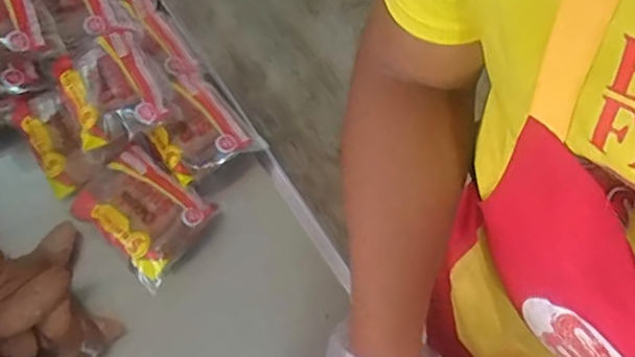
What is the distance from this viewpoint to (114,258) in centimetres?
71.7

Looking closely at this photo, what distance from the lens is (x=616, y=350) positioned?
0.385 meters

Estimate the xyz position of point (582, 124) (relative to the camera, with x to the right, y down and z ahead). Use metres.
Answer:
(0.130, -0.026, 0.298)

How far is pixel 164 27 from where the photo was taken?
0.757 meters

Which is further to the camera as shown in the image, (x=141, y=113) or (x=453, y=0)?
(x=141, y=113)

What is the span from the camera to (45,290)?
24.69 inches

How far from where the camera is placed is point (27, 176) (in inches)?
28.79

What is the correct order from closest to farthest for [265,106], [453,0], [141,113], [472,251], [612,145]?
[612,145] < [453,0] < [472,251] < [141,113] < [265,106]

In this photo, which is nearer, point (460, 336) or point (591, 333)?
point (591, 333)

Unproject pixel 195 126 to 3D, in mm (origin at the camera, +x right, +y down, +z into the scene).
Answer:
(-139, -59, 696)

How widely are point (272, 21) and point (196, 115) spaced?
1.196m

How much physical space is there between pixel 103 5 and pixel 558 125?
59.4cm

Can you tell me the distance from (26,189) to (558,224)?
2.021 feet

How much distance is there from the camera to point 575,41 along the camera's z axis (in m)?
0.277

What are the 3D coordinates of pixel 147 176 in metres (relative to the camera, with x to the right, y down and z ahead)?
(-0.189, -0.002, 0.675)

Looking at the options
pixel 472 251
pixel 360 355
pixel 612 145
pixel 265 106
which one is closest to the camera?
pixel 612 145

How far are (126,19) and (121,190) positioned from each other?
21.3 centimetres

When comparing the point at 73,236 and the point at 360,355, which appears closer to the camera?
the point at 360,355

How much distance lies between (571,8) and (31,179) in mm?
654

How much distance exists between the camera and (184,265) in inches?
27.89

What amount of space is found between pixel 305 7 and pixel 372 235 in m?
1.487

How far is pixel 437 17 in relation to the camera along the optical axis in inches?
15.44

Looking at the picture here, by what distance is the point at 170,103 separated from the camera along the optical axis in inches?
27.26
